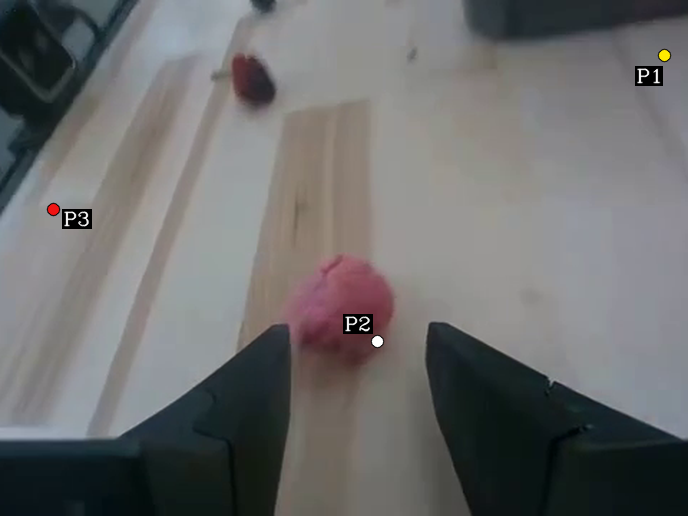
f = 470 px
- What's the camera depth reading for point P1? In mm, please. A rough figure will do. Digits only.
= 167
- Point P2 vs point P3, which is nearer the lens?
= point P2
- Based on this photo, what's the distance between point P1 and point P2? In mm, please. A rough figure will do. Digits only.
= 143
